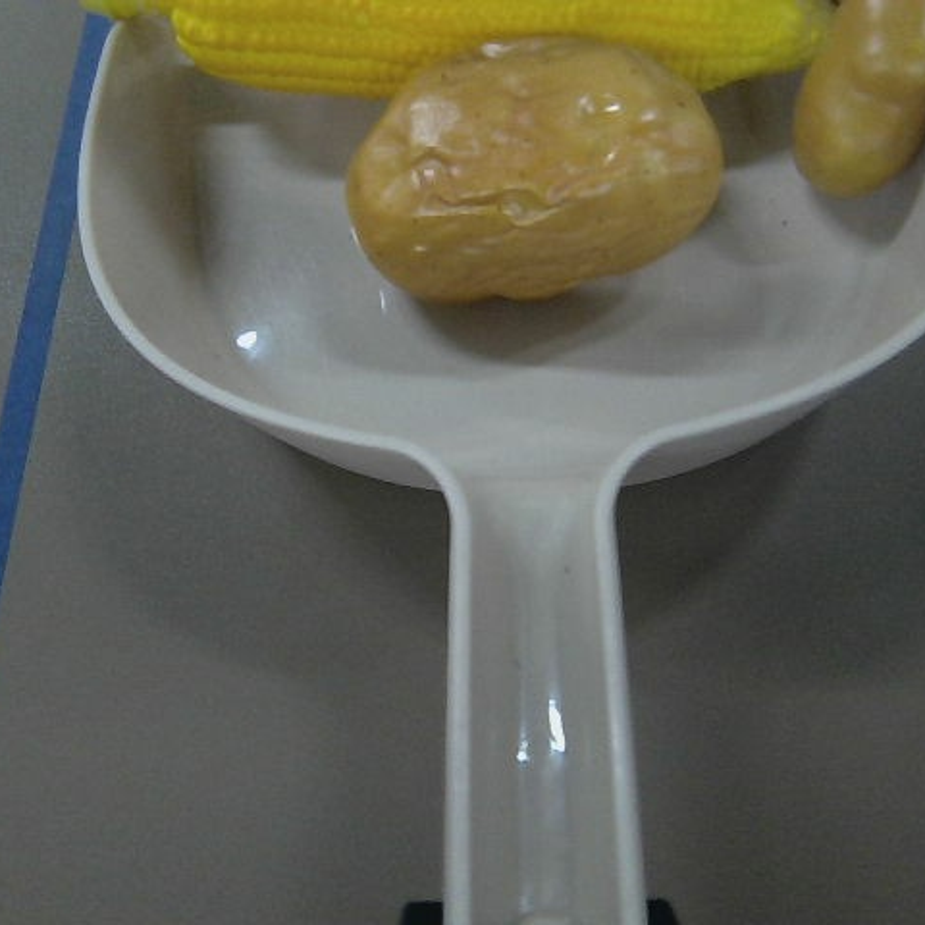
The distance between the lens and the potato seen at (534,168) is 0.20 metres.
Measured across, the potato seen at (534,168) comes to 0.06 metres.
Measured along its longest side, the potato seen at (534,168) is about 0.09 metres.
